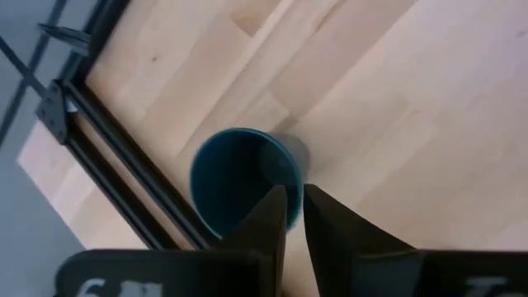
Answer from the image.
Is the dark teal cup near x=239, y=186 beyond where the jaws end up after a 0.07 meters advance along their pointing direction?
Answer: yes
How far should the hand move laterally to line up with the dark teal cup near x=239, y=186? (Unit: m)
Answer: 0.034 meters left
